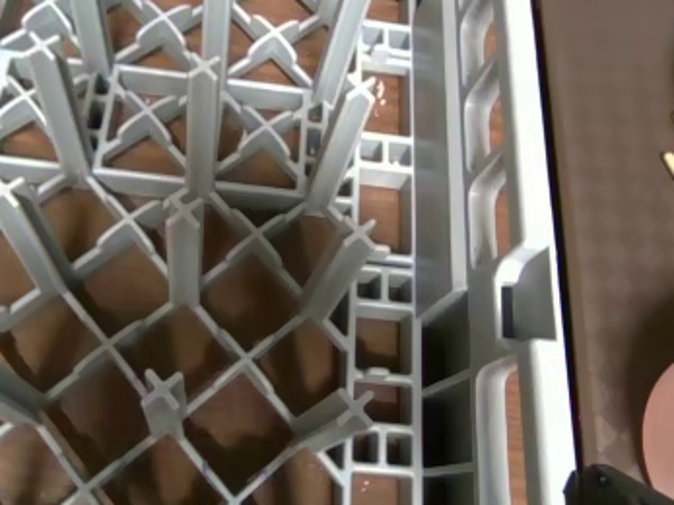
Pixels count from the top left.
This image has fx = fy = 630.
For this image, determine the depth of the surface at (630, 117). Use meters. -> 0.358 meters
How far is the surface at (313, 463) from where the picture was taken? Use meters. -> 0.255 meters
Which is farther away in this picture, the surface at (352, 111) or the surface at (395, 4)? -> the surface at (395, 4)
